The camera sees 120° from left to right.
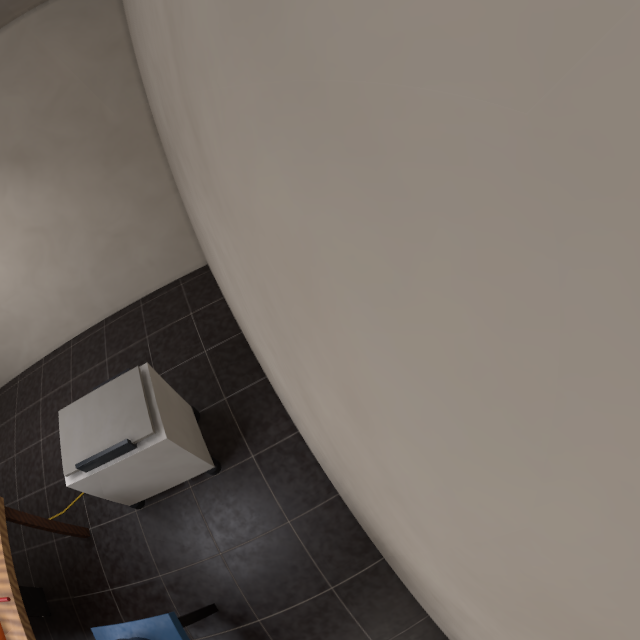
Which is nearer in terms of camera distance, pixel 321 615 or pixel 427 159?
pixel 427 159

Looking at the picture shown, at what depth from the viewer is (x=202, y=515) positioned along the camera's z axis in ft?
4.404

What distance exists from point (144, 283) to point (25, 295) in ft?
3.760

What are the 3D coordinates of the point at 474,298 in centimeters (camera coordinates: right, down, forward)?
(4.2, -0.6, 7.5)

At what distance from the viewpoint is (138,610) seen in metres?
0.929

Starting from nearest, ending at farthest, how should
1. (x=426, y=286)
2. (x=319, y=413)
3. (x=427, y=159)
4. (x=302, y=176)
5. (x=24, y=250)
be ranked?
(x=427, y=159)
(x=426, y=286)
(x=302, y=176)
(x=319, y=413)
(x=24, y=250)

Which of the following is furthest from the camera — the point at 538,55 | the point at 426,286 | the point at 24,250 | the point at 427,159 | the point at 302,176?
the point at 24,250

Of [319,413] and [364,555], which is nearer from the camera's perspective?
[319,413]

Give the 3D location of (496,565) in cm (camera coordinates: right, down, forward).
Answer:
(10.9, 15.2, 12.3)

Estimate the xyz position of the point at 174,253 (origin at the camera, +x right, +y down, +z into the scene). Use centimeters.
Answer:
(-125.4, -57.3, 238.9)

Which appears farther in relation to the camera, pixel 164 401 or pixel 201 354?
pixel 201 354

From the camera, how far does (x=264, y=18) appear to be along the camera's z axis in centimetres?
8.2

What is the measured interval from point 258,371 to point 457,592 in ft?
5.776

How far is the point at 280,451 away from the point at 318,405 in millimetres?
1303

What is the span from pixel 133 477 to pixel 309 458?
0.920 metres

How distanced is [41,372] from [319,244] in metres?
3.267

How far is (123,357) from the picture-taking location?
205.7 cm

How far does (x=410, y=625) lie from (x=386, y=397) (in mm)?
1652

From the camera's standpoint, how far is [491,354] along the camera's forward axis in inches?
3.06

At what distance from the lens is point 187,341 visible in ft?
6.908

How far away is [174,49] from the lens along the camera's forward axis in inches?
9.26

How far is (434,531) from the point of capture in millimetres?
207

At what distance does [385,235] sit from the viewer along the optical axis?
0.100 m
